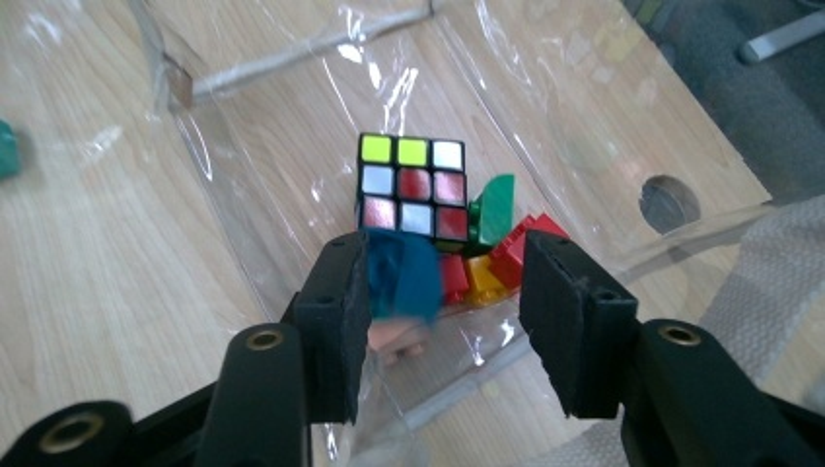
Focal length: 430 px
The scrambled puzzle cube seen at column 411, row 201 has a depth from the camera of 21.0 cm.
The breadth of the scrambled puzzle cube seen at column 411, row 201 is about 5.4 cm.
